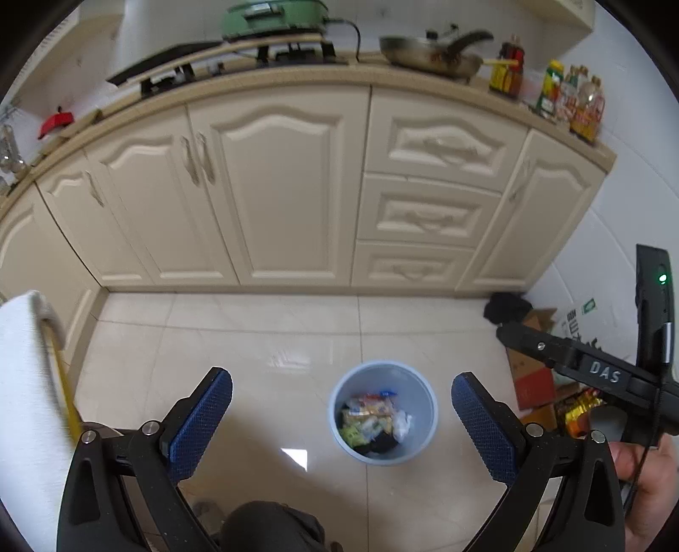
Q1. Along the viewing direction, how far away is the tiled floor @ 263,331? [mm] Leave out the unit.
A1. 850

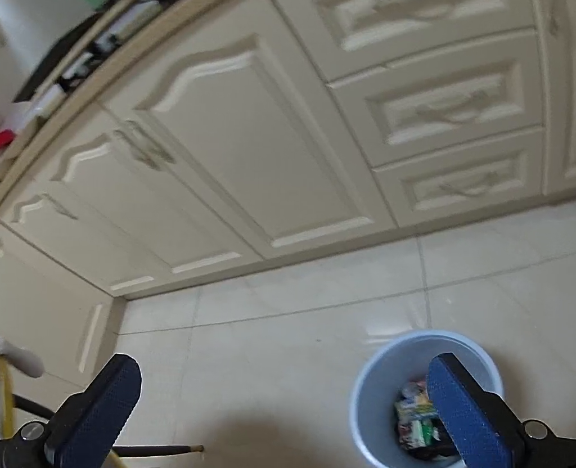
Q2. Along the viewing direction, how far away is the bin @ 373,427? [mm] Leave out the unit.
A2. 526

